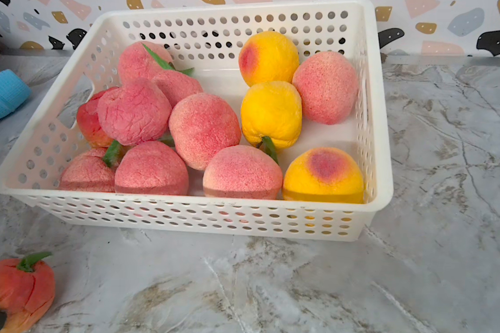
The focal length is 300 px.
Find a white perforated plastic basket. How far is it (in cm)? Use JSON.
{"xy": [202, 35], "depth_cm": 38.8}
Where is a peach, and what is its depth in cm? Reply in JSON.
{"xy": [326, 77], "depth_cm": 30.2}
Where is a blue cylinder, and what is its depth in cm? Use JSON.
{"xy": [2, 92], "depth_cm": 40.3}
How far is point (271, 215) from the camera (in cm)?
24.8
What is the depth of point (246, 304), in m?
0.268
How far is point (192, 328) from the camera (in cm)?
26.2
